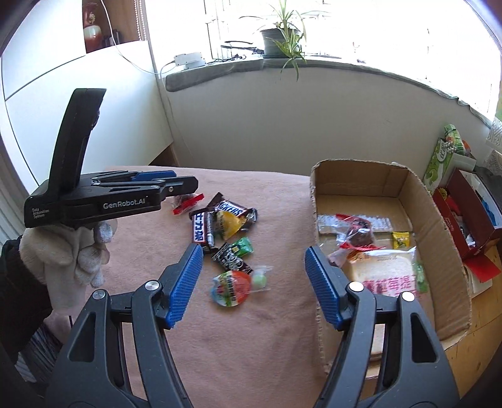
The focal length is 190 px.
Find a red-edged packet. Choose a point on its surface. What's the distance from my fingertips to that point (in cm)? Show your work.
Where the fingertips would meet: pixel (253, 251), depth ≈ 12.9 cm
Red-edged packet: pixel (185, 204), depth ≈ 28.5 cm
Ahead = object depth - fingertip depth = 28.5 - 12.9 = 15.6 cm
Right of the fingertips ≈ -10.3 cm
Down from the fingertips ≈ -2.6 cm
Distance = sqrt(ahead^2 + right^2 + down^2) = sqrt(15.6^2 + (-10.3)^2 + (-2.6)^2) = 18.9 cm
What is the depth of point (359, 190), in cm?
27.0
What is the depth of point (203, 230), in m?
0.243
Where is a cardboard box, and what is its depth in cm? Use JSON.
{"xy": [373, 189], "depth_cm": 26.4}
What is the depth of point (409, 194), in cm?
22.3
